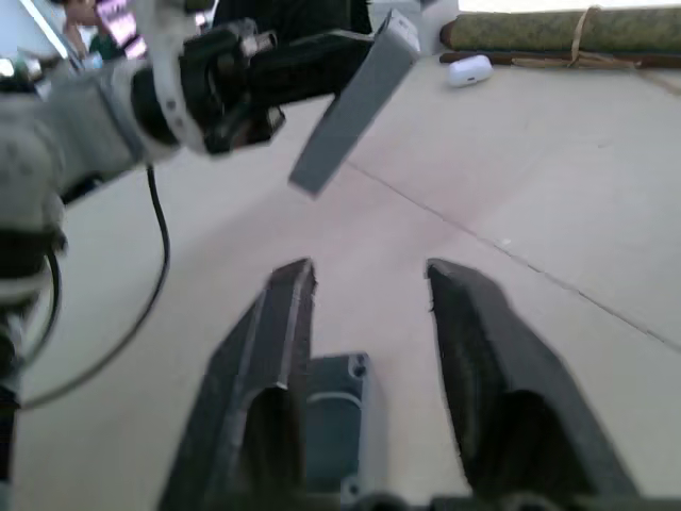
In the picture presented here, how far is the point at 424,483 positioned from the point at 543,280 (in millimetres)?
157

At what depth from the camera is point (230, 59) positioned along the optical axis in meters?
0.22

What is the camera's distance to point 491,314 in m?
0.07

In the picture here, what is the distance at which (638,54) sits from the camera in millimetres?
472

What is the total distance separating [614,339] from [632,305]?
3.0 cm

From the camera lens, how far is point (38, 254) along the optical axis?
248 mm

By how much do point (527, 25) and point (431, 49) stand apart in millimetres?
178

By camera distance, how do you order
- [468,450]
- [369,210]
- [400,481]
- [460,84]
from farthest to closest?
[460,84], [369,210], [400,481], [468,450]

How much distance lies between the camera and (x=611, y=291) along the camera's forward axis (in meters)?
0.26

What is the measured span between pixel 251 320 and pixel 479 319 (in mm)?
39

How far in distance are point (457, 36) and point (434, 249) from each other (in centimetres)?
48.5

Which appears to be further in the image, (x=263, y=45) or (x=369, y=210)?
(x=369, y=210)

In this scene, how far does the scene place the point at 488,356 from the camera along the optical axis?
0.07 m

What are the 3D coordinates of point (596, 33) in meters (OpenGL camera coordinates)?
(0.323, 0.272, -0.510)

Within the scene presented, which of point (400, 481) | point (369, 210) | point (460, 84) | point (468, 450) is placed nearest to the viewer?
point (468, 450)

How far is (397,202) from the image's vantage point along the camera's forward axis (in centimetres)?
40.2

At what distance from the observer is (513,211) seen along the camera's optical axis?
1.142 feet

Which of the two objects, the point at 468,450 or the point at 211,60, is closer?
the point at 468,450

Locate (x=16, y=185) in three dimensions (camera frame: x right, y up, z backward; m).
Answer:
(-0.173, 0.036, -0.222)

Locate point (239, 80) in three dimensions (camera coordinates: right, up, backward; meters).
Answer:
(-0.054, 0.094, -0.226)

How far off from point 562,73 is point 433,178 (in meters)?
0.25

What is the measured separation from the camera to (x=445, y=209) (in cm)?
37.6

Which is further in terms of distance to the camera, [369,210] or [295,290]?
[369,210]
